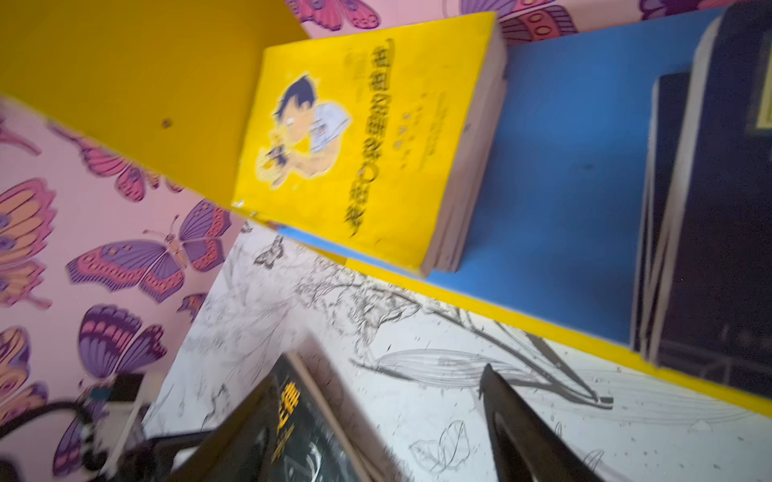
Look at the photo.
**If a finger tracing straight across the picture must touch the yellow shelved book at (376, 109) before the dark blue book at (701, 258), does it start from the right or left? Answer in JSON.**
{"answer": "left"}

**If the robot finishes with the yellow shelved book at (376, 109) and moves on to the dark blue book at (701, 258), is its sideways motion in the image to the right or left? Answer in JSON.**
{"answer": "right"}

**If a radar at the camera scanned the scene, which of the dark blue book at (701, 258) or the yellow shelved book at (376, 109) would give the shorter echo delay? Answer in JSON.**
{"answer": "the dark blue book"}

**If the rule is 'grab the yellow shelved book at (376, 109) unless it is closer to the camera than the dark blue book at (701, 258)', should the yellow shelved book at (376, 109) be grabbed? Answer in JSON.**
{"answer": "yes"}

